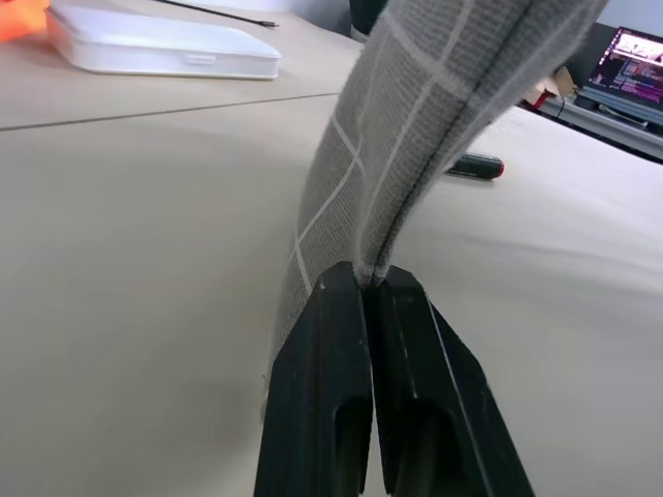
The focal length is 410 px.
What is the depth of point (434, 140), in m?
0.067
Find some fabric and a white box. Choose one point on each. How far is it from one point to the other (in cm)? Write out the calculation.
Fabric: pixel (442, 64), depth ≈ 6.7 cm
White box: pixel (97, 40), depth ≈ 27.8 cm
Gap in the image plane ≈ 21.0 cm
Depth gap = 27.8 - 6.7 = 21.1 cm
Distance = √(gap in the image plane² + depth gap²) = √(21.0² + 21.1²) = 29.8 cm
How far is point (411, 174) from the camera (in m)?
0.070
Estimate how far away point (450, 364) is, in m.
0.063
